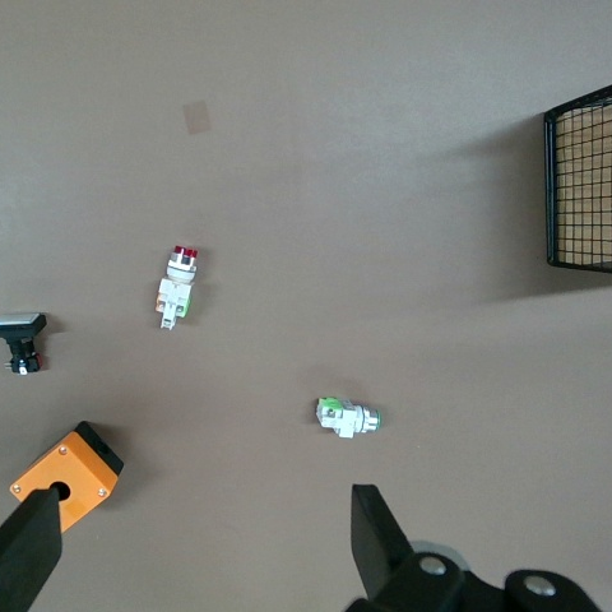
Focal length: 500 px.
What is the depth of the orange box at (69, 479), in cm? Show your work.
True span ≈ 7.5 cm
Opposite edges: (45, 452), (95, 508)
Span in pixels = √((95 − 45)² + (508 − 452)²) = 75 px
Depth = focal length × true span / span in pixels = 500 × 7.5 / 75 = 50.0 cm
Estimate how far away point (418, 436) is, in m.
0.55
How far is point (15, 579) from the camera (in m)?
0.12
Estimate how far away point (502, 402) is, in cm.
54.5
